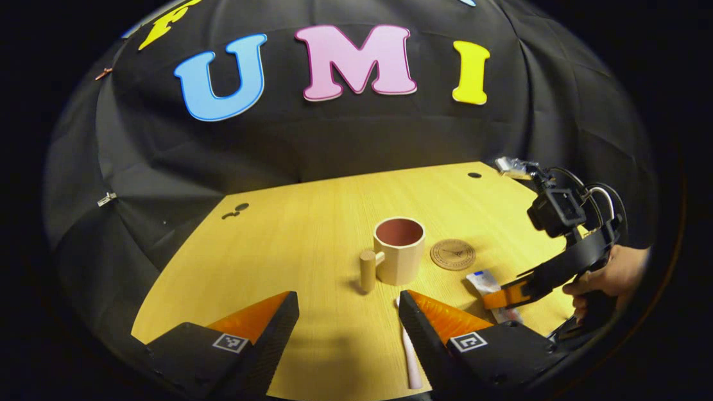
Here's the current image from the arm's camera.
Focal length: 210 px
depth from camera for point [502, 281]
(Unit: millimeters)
258 mm

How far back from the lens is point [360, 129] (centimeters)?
59.9 cm

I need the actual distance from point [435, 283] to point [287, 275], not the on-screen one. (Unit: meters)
0.257 m

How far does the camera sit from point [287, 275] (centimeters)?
33.6 cm

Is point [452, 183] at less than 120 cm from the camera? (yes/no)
yes

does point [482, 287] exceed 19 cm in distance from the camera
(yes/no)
yes

